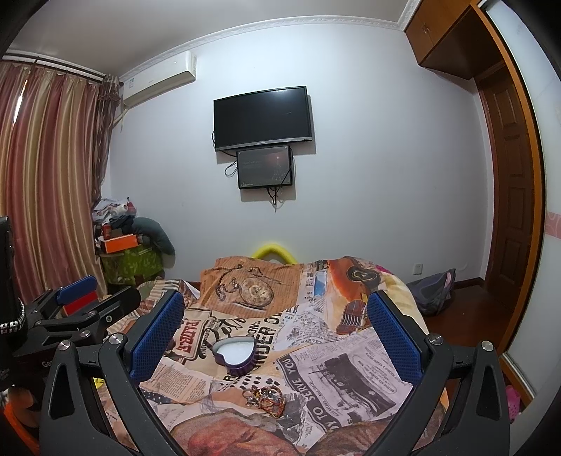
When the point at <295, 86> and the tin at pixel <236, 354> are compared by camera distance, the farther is the point at <295, 86>.
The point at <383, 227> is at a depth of 4.9 feet.
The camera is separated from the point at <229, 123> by 4.8 feet.
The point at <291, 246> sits 5.4 feet from the camera.
